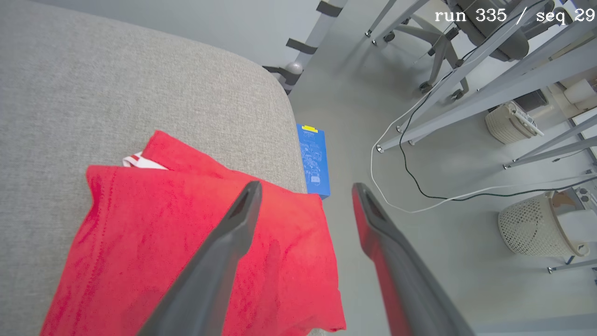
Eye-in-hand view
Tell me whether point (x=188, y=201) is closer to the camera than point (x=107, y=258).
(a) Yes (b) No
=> (b) No
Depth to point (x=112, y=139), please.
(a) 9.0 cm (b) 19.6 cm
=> (b) 19.6 cm
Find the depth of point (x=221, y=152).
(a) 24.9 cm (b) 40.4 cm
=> (a) 24.9 cm
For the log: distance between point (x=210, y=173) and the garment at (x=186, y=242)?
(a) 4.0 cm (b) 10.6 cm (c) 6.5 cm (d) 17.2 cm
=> (c) 6.5 cm
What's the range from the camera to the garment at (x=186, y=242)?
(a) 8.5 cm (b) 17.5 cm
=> (b) 17.5 cm
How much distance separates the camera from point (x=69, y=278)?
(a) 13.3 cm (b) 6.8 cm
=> (a) 13.3 cm
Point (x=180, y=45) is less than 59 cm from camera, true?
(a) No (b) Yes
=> (b) Yes
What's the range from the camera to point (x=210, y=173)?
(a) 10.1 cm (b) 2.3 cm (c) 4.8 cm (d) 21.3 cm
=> (d) 21.3 cm
